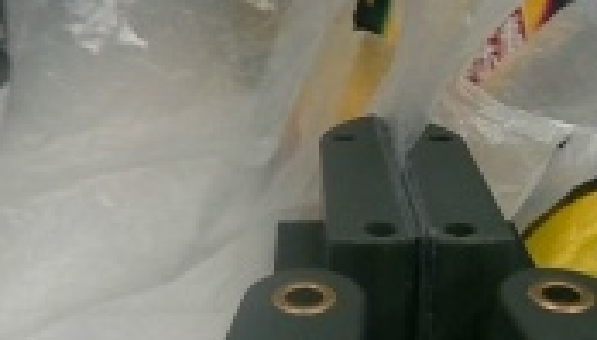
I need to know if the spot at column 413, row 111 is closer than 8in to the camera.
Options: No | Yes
Yes
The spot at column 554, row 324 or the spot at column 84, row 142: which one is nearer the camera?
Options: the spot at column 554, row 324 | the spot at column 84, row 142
the spot at column 554, row 324
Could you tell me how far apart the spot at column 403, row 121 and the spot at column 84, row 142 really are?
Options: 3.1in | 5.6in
3.1in
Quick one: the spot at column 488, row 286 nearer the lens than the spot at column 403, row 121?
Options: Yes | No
Yes
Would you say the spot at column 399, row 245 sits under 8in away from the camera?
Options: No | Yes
Yes
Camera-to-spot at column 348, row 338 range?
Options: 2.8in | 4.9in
2.8in
